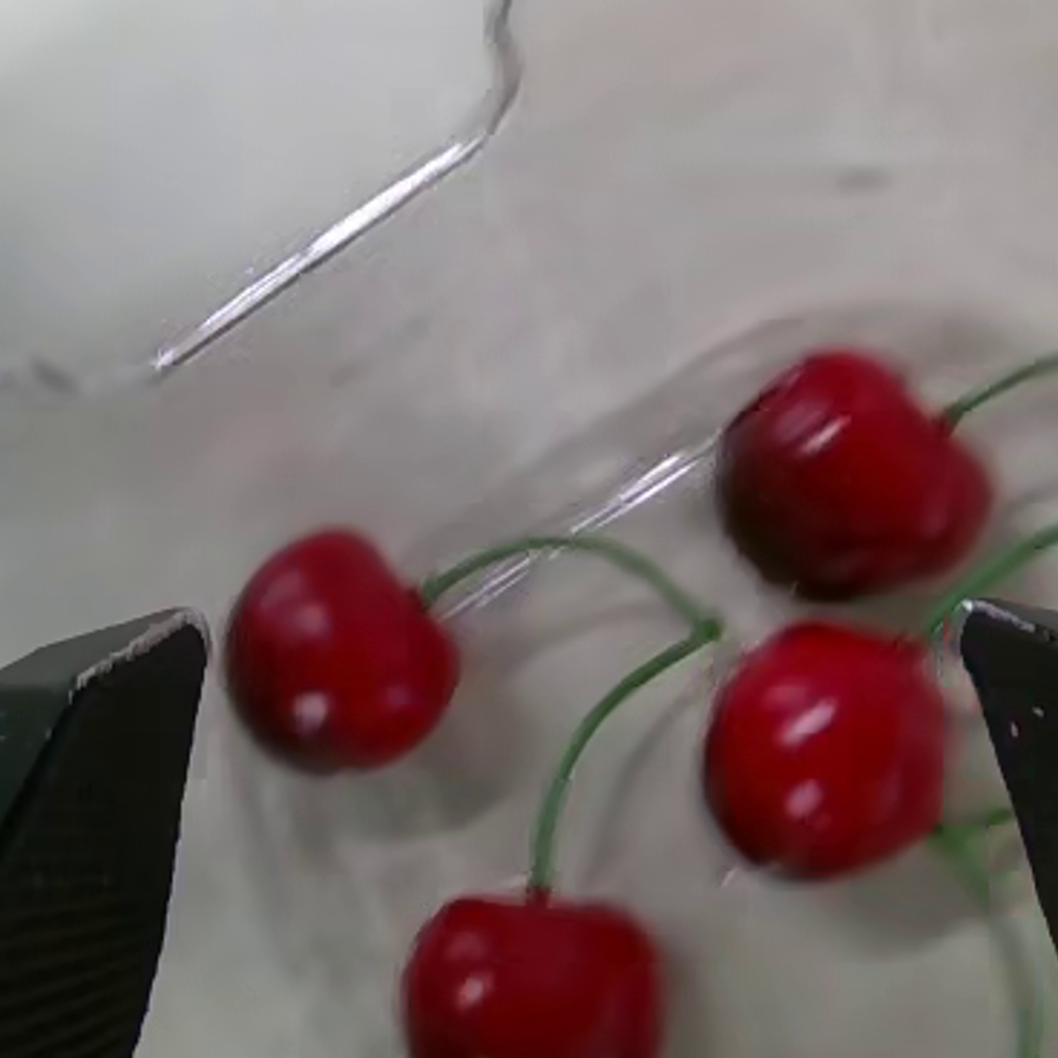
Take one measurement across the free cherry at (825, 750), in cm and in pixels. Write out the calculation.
Real size ≈ 2.8 cm
Edges: (825, 625), (825, 875)
Apparent size = 875 - 625 = 250 px
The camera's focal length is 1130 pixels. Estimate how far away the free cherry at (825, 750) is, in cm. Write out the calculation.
Depth = focal length × real size / apparent size = 1130 × 2.8 / 250 = 12.7 cm
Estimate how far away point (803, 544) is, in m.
0.137
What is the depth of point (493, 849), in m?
0.149
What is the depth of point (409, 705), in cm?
14.4
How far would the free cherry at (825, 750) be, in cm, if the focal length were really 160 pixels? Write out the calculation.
Depth = focal length × real size / apparent size = 160 × 2.8 / 250 = 1.8 cm
